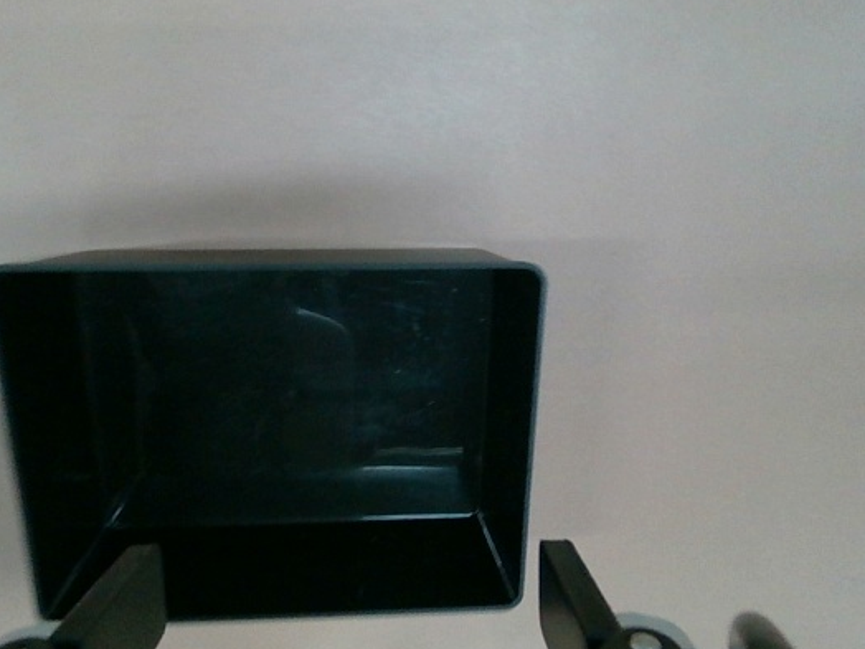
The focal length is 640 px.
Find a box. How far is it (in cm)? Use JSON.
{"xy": [302, 420], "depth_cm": 47.1}
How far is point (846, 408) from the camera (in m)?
0.515
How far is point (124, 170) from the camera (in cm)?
43.2
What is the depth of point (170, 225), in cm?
44.4
